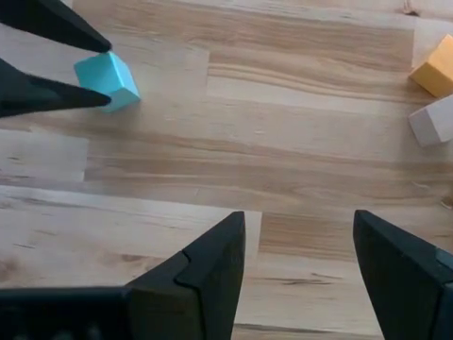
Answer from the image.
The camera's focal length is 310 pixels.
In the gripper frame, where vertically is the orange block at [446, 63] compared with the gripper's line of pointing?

5.1 cm up

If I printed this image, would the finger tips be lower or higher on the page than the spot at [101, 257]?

higher

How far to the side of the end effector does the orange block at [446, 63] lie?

12.0 cm right

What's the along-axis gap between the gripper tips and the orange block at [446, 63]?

about 14.8 cm

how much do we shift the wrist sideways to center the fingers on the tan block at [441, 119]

11.4 cm right

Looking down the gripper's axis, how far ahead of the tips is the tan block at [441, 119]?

about 13.0 cm

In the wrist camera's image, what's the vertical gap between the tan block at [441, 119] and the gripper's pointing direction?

1.2 cm up

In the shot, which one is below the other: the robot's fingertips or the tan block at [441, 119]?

the robot's fingertips

